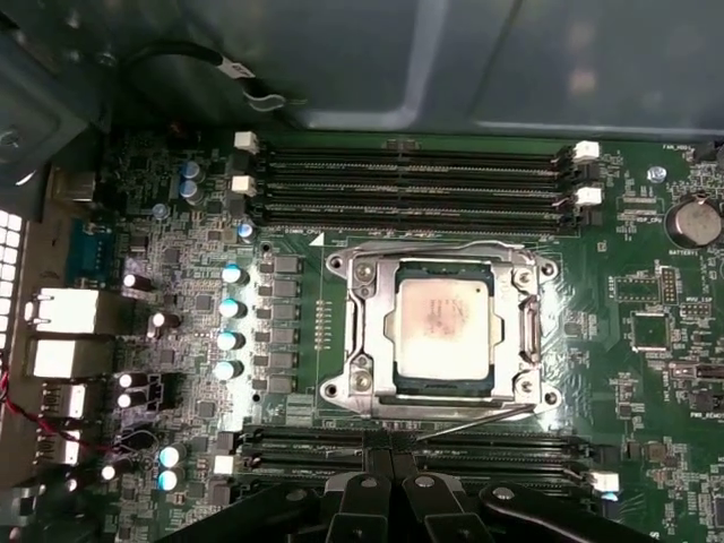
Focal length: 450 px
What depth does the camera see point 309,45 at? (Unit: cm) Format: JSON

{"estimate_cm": 15.9}

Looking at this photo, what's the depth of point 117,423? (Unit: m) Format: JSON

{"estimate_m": 0.190}

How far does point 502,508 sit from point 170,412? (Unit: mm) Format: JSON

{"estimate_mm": 147}

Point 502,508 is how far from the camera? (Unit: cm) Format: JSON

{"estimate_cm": 10.1}

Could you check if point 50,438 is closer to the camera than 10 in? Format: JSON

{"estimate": true}

